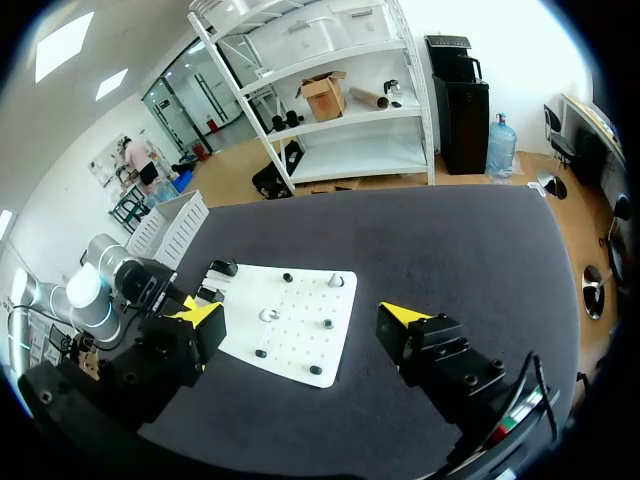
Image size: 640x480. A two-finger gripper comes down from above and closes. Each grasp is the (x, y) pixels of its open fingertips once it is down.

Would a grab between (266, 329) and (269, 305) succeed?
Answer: Yes

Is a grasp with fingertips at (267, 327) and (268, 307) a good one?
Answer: Yes

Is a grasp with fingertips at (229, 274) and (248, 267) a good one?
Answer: No

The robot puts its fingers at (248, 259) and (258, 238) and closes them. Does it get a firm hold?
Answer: No

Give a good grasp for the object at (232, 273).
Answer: [[219, 280], [226, 260]]

